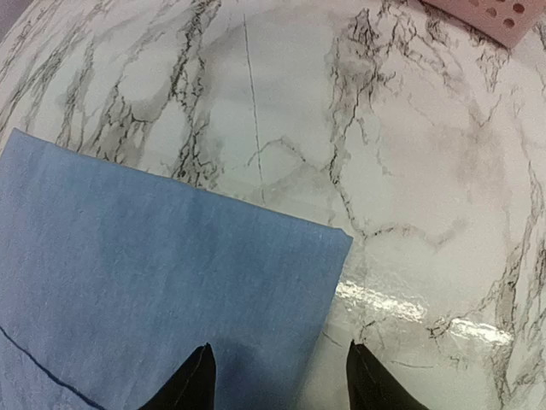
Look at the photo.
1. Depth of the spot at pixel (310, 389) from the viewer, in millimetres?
Its depth is about 112 mm.
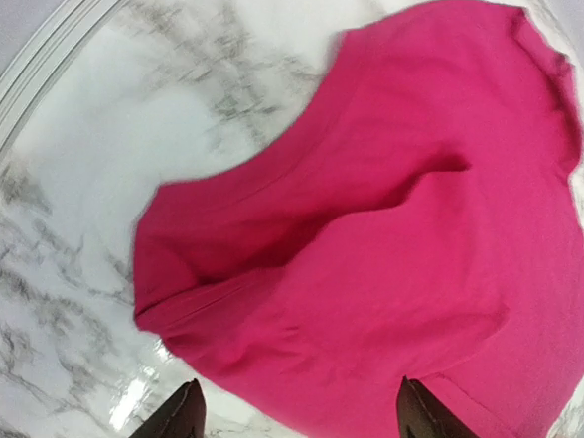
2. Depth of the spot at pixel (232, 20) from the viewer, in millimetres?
Its depth is about 168 mm.
